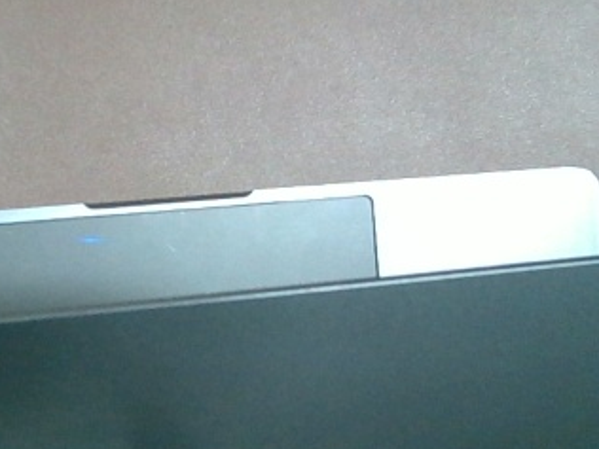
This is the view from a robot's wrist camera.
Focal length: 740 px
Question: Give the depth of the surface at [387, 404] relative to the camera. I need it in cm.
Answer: 16.3 cm

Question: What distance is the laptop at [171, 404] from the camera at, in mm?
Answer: 150 mm

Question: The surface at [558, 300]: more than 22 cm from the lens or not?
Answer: no

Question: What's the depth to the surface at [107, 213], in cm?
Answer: 22.7 cm

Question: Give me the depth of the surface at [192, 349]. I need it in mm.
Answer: 148 mm

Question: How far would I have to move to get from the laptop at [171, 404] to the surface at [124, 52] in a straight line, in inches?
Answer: 5.1 in

